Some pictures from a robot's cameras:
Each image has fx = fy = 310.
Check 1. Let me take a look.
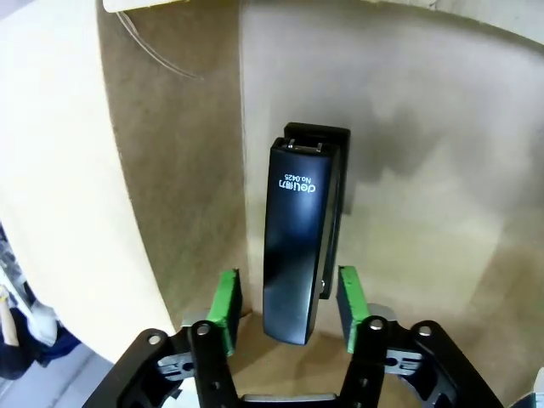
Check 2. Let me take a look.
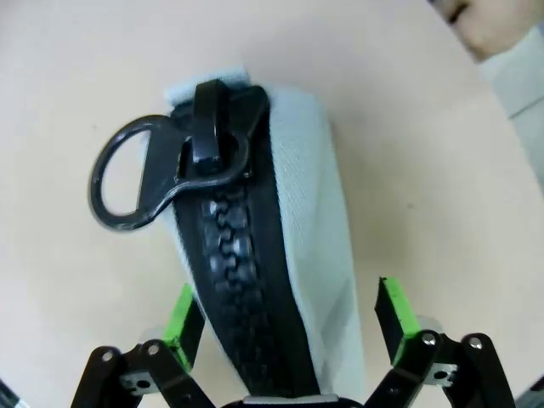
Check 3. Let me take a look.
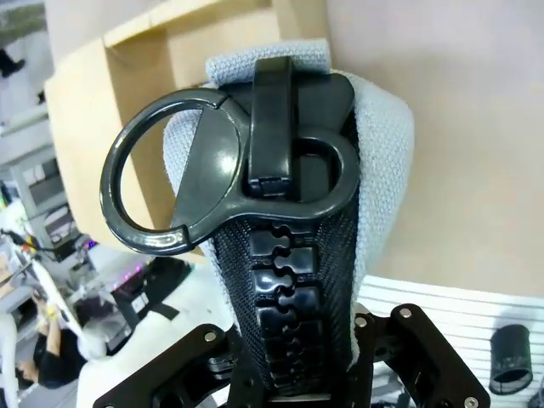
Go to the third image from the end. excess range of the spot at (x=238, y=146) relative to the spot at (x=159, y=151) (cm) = 6
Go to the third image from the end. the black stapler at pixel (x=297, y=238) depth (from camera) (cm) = 14
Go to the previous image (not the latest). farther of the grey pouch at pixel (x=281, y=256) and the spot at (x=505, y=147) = spot at (x=505, y=147)
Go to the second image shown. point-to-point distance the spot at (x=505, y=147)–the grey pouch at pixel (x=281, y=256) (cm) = 18
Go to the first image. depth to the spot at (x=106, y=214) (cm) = 11
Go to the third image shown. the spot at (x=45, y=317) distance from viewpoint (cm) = 173
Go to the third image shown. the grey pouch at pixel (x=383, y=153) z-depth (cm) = 7
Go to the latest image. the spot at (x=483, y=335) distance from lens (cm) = 42
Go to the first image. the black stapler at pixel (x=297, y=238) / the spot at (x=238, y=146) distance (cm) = 6
